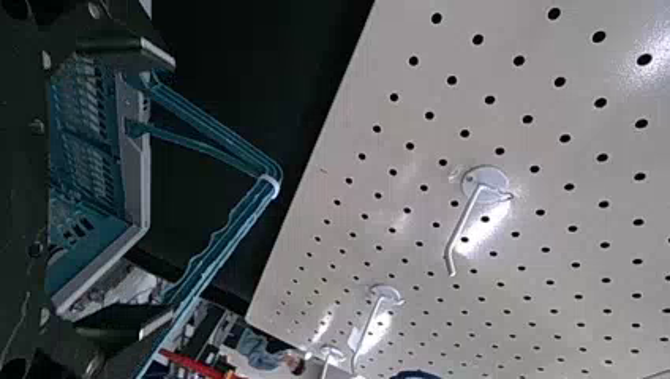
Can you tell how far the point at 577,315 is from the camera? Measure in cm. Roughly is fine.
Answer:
32
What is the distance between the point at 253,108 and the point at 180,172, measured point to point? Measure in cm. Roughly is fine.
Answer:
16
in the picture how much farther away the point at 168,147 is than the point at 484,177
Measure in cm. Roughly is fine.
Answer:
15
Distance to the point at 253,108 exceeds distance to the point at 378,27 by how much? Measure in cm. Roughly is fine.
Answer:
12
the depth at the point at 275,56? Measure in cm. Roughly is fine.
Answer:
30
